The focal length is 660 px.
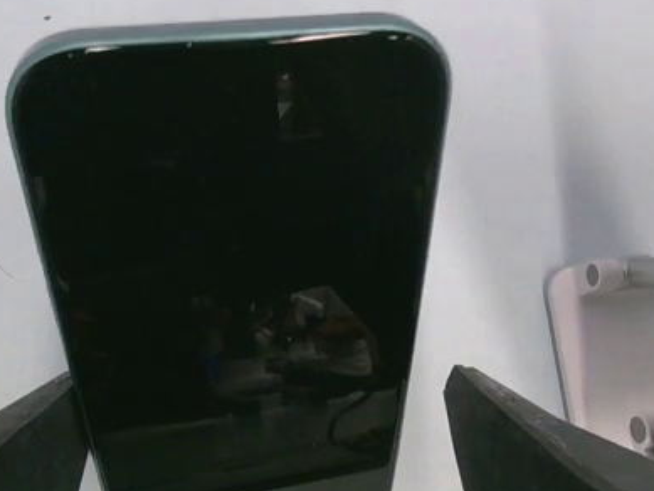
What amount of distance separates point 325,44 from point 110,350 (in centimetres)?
6.6

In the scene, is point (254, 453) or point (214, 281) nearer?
point (214, 281)

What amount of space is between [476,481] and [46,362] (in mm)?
175

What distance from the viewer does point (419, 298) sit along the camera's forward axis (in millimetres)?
130

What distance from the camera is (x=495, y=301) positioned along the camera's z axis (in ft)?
0.92

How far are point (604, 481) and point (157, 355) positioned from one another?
7.8 cm

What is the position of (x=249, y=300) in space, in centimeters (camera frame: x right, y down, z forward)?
(-1.4, 1.0, 12.0)

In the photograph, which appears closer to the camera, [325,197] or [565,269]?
[325,197]

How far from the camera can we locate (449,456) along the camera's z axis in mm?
256

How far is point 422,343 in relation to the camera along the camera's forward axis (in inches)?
10.56

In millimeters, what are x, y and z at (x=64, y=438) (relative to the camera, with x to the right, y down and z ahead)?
(-52, 38, 123)

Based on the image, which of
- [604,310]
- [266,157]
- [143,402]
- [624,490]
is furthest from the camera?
[604,310]

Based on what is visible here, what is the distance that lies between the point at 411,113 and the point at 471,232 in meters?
0.19

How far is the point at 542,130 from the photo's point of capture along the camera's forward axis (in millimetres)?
310

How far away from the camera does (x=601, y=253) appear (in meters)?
0.30

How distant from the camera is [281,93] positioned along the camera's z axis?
100mm

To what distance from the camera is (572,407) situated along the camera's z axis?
10.46 inches

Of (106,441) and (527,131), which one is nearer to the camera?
(106,441)

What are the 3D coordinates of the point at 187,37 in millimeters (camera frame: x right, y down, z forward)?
(-20, -29, 94)

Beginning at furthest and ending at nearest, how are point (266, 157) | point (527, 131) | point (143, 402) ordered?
point (527, 131)
point (143, 402)
point (266, 157)

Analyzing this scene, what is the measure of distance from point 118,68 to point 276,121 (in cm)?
2.5

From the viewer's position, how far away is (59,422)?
12.1 centimetres
